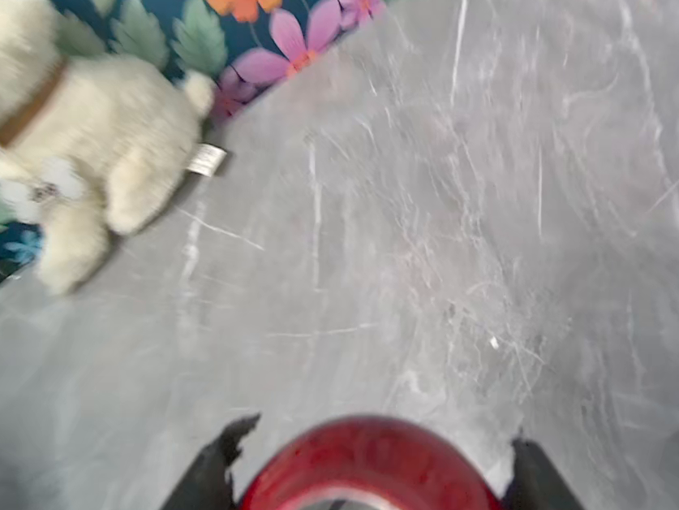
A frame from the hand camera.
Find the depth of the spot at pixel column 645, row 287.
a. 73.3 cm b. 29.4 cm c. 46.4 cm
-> b
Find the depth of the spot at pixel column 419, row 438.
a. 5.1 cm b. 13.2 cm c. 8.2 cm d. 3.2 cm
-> c
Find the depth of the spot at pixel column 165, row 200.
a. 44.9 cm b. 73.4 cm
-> a
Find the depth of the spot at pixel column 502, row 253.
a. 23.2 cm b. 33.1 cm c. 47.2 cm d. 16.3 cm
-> b
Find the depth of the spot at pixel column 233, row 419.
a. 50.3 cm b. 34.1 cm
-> b
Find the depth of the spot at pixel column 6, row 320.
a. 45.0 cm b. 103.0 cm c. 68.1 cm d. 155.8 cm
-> a
